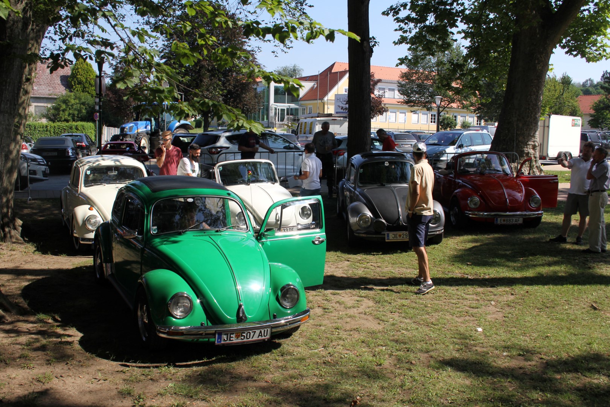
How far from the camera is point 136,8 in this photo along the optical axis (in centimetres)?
802

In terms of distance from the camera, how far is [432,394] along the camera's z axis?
4273 mm

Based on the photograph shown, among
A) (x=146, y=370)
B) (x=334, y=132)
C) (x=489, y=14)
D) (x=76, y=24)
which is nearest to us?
(x=146, y=370)

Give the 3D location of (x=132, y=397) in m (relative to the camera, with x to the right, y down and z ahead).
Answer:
(-1.42, 1.59, 4.19)

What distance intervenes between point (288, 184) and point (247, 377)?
26.5ft

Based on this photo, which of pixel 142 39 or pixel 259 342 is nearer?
pixel 259 342

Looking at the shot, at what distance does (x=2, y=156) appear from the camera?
30.6 ft

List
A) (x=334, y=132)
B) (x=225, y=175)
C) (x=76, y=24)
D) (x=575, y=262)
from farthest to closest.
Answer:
(x=334, y=132), (x=225, y=175), (x=575, y=262), (x=76, y=24)

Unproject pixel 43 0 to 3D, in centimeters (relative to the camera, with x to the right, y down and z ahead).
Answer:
(-393, -304, 764)

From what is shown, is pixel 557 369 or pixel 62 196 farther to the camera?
pixel 62 196

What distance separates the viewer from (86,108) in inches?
2039

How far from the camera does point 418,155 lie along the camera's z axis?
730 cm

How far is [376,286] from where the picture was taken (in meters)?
7.48

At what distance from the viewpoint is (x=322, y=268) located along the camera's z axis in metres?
6.32

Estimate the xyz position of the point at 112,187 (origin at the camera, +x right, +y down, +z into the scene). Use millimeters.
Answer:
(-3636, -296, 9641)

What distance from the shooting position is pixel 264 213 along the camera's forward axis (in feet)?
30.8

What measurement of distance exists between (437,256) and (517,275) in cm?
156

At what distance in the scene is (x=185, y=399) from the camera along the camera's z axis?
4172 mm

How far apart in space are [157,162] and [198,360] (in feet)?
19.4

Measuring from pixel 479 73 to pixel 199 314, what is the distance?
16399 mm

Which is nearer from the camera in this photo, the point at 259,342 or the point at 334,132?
the point at 259,342

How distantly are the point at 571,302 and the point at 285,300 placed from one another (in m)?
4.00

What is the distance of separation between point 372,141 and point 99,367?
18913mm
